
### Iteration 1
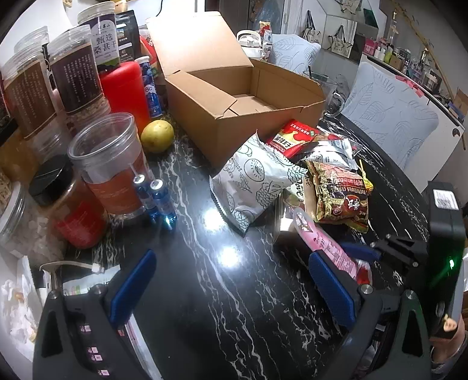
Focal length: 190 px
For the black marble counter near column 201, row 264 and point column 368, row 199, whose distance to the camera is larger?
point column 368, row 199

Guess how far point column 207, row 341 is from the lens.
13.1 centimetres

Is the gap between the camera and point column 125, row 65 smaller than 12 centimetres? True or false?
false


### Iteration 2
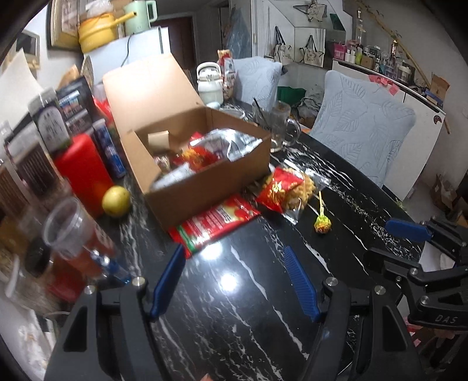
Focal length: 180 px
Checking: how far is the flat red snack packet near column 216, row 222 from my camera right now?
27.1 centimetres

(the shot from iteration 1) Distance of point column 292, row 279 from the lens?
17.7 centimetres

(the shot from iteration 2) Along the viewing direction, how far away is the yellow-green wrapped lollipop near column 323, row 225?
24.4 centimetres

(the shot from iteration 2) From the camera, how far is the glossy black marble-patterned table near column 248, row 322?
17.8 centimetres

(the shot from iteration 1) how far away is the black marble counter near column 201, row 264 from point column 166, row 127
20.8 centimetres

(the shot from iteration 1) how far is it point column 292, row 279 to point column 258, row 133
19.2 centimetres

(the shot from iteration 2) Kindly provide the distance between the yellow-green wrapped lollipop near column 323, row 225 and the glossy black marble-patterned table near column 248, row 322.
17.2 centimetres

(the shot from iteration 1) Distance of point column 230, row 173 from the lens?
20.3 centimetres

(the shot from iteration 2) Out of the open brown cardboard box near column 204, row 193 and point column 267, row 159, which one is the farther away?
point column 267, row 159

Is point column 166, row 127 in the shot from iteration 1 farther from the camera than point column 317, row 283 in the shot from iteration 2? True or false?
true

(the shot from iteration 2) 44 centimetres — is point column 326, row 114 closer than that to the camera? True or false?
false

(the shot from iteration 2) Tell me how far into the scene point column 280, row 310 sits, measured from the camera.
18.6 centimetres

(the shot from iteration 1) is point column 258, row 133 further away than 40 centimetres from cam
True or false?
false

